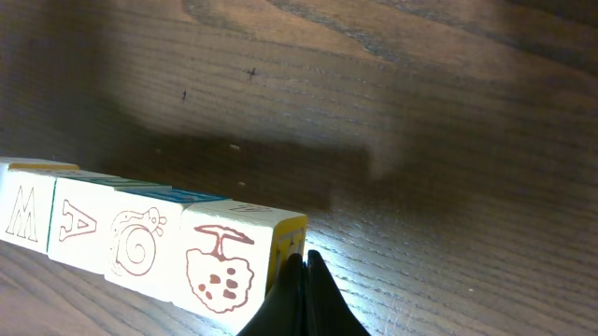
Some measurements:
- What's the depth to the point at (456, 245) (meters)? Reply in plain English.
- Looking through the camera, the point at (456, 245) is about 0.119 m away.
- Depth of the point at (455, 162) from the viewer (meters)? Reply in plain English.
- Seen from the camera, the point at (455, 162) lies at a depth of 0.119 m.
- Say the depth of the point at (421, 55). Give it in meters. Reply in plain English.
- From the lens, the point at (421, 55) is about 0.121 m away.
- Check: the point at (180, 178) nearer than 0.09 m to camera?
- No.
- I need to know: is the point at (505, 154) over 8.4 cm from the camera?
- Yes.
